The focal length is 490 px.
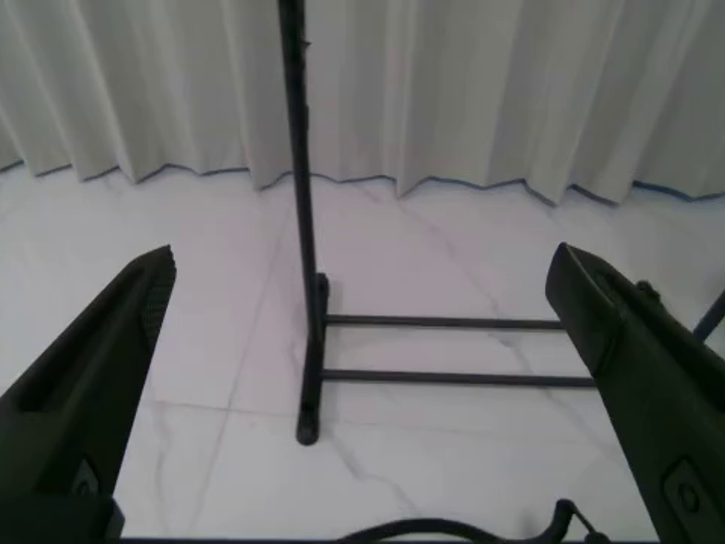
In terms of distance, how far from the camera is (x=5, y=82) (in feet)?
4.14

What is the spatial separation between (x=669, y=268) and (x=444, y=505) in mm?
850

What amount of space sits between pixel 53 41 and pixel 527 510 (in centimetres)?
149.2

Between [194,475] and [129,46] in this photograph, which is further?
[129,46]

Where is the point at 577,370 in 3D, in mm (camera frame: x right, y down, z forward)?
(423, 195, 996)

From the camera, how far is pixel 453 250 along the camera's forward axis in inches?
49.66

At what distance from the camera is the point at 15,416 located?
120mm

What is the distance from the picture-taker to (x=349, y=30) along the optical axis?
1.19 meters

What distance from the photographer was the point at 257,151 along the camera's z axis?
52.82 inches

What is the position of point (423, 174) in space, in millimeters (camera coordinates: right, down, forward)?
(177, -282, 1434)

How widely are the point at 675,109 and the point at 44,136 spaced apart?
5.675 ft

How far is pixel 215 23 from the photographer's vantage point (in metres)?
1.18

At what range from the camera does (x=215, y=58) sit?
1233 mm

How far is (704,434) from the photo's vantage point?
13.0 centimetres

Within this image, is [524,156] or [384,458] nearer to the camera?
[384,458]

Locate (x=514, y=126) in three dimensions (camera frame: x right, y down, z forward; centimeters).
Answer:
(40.5, -39.0, 134.0)

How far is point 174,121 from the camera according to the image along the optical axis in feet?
4.51

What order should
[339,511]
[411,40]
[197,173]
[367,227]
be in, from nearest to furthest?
[339,511] → [411,40] → [367,227] → [197,173]

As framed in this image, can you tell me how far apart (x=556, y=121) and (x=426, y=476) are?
0.96 meters

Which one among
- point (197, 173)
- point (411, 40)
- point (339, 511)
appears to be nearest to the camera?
point (339, 511)

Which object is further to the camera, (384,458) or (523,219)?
(523,219)

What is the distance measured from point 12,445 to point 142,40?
1377 mm

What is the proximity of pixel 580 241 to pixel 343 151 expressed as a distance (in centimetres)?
66.5
